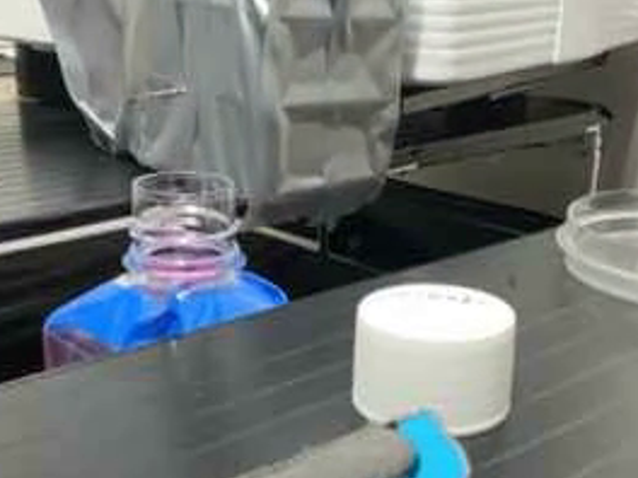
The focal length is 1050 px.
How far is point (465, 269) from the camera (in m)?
0.372
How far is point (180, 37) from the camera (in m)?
0.454
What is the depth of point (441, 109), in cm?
60.2
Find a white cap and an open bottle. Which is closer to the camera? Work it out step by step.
White cap: at (433, 358), depth ≈ 24.3 cm
Open bottle: at (172, 276), depth ≈ 33.6 cm
Comparison: 24.3 < 33.6
Closer: white cap
